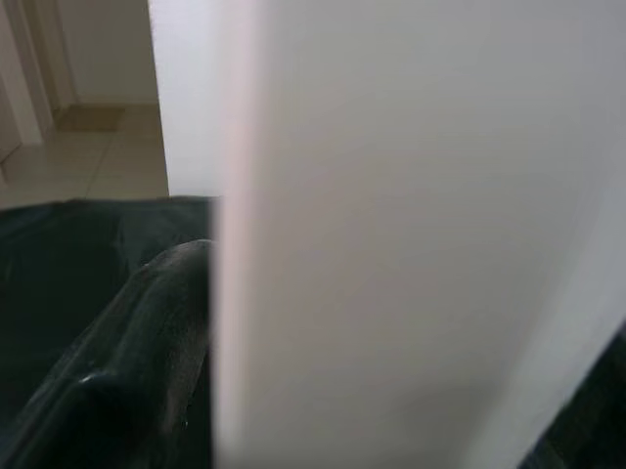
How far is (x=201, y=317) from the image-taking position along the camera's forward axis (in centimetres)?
7.4

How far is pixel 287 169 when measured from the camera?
5.0cm

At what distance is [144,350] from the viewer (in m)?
0.059

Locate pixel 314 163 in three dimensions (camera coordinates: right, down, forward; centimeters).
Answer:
(0.0, -0.9, 4.9)

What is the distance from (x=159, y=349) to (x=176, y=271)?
0.053ft

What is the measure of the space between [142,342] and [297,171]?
3.5 centimetres

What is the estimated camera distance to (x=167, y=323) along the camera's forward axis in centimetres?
6.4

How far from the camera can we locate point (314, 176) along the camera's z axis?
0.161 ft

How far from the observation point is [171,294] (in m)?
0.067

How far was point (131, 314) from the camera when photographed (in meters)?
0.061

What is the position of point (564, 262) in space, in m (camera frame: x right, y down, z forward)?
(0.035, 0.004, 0.056)

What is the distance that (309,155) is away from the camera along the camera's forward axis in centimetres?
4.9

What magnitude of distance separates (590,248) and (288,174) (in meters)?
0.043

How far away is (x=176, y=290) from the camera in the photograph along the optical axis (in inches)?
2.72

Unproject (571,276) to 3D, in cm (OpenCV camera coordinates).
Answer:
(3.7, 0.6, 5.7)
